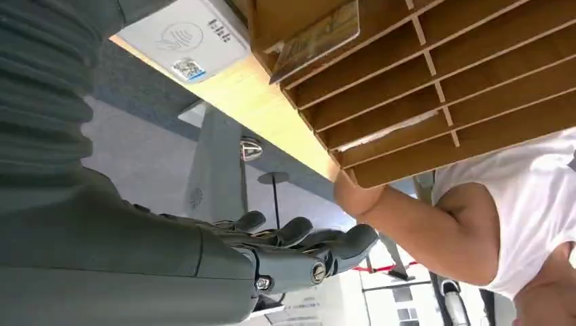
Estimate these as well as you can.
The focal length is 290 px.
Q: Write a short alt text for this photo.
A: An upside-down view of a dark robot hand near a table holding a slotted brown rack and a white device, with a person alongside.
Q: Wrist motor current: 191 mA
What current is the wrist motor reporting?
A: The wrist motor is reporting 191 mA.
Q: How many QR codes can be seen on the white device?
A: One
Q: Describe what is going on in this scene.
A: The view is upside down, with a dark grey robotic hand and ribbed sleeve on the left. A brown rack with many slots and a white device bearing a contactless symbol and a QR code are on a light wooden table. A person in a white top has an arm by the rack, and a bright indoor space is visible behind.
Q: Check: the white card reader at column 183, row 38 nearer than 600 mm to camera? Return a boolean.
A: true
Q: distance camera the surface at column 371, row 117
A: about 253 mm
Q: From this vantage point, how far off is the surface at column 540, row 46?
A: about 201 mm
